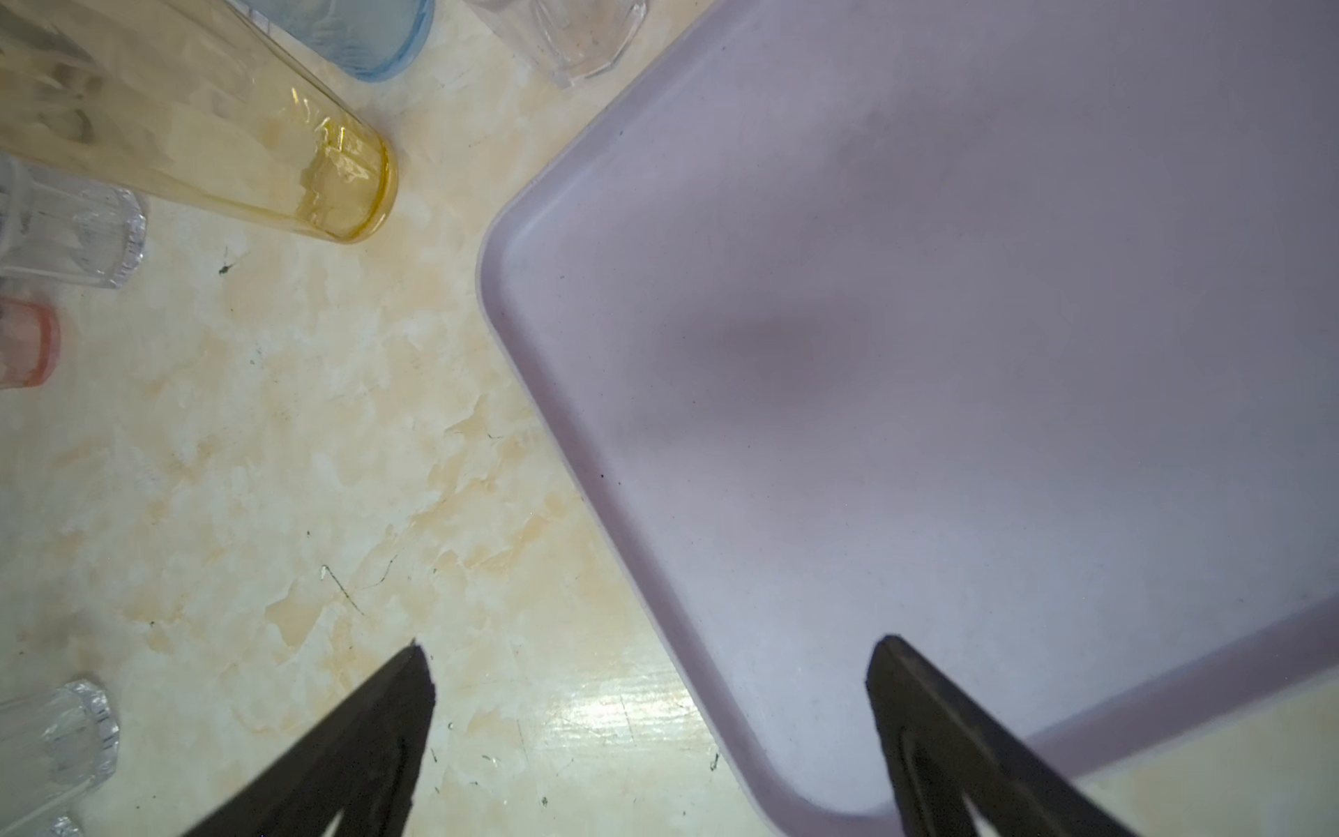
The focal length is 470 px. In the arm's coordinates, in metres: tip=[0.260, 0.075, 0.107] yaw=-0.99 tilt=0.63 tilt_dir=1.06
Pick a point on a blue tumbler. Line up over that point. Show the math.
Blue tumbler: pixel (369, 36)
Spot straight below the gripper: (722, 556)
Error right in the image ≈ -0.161 m
Error up in the image ≈ 0.224 m
Image right, in the arm's axes = (cos(yaw), sin(yaw)) = (cos(-0.99), sin(-0.99)) = (0.549, -0.836)
Image up, in the arm's axes = (-sin(yaw), cos(yaw)) = (0.836, 0.549)
Move = error right * image right + error up * image up = -0.161 * (0.549, -0.836) + 0.224 * (0.836, 0.549) = (0.099, 0.258) m
Target = tip + move = (0.260, 0.075) + (0.099, 0.258) = (0.359, 0.333) m
Distance to move = sqrt(0.099^2 + 0.258^2) = 0.276 m
Already lined up (within 0.02 m)? 0.276 >= 0.02, so no
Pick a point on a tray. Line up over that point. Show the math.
Tray: pixel (909, 294)
Spot straight below the gripper: (722, 556)
Error right in the image ≈ 0.068 m
Error up in the image ≈ 0.091 m
Image right, in the arm's axes = (cos(yaw), sin(yaw)) = (cos(-0.99), sin(-0.99)) = (0.549, -0.836)
Image up, in the arm's axes = (-sin(yaw), cos(yaw)) = (0.836, 0.549)
Move = error right * image right + error up * image up = 0.068 * (0.549, -0.836) + 0.091 * (0.836, 0.549) = (0.113, -0.007) m
Target = tip + move = (0.260, 0.075) + (0.113, -0.007) = (0.373, 0.068) m
Distance to move = sqrt(0.113^2 + (-0.007)^2) = 0.113 m
Already lined up (within 0.02 m)? 0.113 >= 0.02, so no
